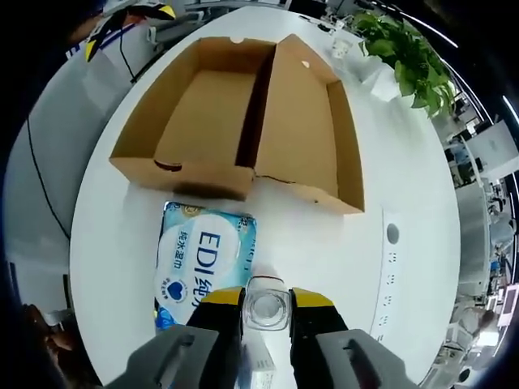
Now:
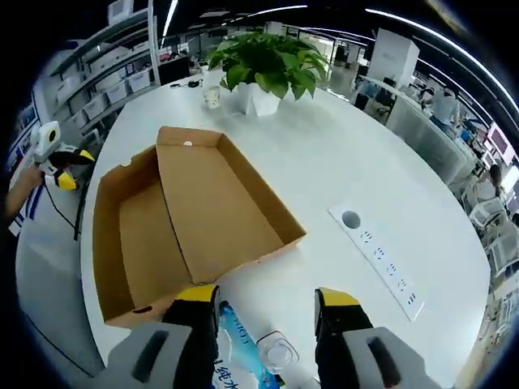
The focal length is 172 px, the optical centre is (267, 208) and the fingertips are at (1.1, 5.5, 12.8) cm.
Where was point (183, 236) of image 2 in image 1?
[267, 132]
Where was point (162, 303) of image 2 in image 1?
[191, 172]
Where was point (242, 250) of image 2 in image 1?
[309, 179]
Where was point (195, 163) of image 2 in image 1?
[304, 84]
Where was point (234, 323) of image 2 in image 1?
[251, 242]
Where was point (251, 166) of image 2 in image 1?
[353, 125]
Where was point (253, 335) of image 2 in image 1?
[256, 266]
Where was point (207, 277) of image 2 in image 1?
[275, 174]
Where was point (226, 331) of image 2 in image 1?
[240, 244]
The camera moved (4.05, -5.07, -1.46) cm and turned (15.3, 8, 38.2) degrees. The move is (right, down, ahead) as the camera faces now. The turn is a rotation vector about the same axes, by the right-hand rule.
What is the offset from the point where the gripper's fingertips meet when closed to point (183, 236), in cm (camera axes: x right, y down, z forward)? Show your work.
Match in image 1: (267, 132)
Lens distortion: too large to triangulate
Depth: about 17.9 cm
Right of the camera: about -9.7 cm
Down from the camera: about 3.1 cm
Offset = (right, down, depth) - fingertips = (-9.7, 3.1, 17.9) - (1.1, 5.5, 12.8) = (-10.8, -2.4, 5.1) cm
Between the fingers? no
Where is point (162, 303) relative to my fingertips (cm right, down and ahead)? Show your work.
Match in image 1: (191, 172)
Lens distortion: too large to triangulate
Depth: about 13.9 cm
Right of the camera: about -11.4 cm
Down from the camera: about 10.2 cm
Offset = (right, down, depth) - fingertips = (-11.4, 10.2, 13.9) - (1.1, 5.5, 12.8) = (-12.5, 4.7, 1.1) cm
Between the fingers? no
